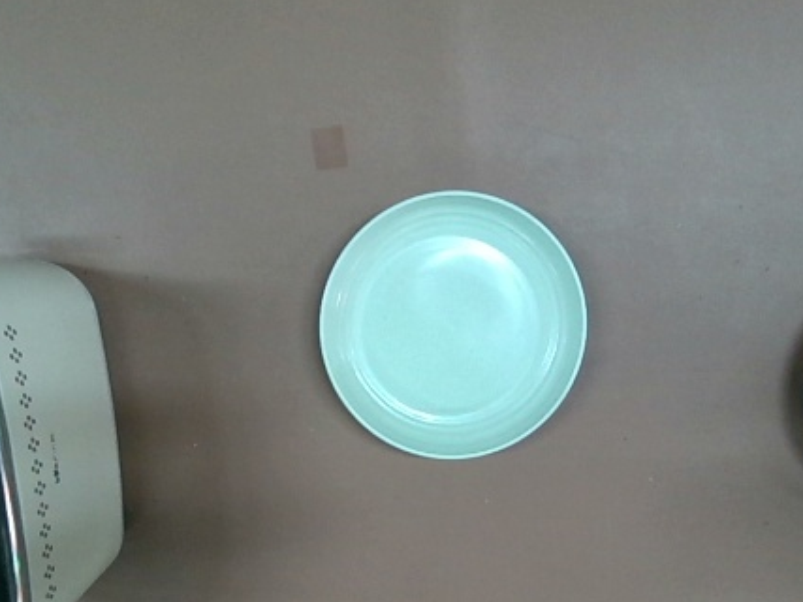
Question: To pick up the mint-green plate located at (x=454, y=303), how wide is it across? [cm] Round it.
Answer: ~20 centimetres

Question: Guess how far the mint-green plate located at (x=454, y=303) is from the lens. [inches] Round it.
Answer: ~22 inches

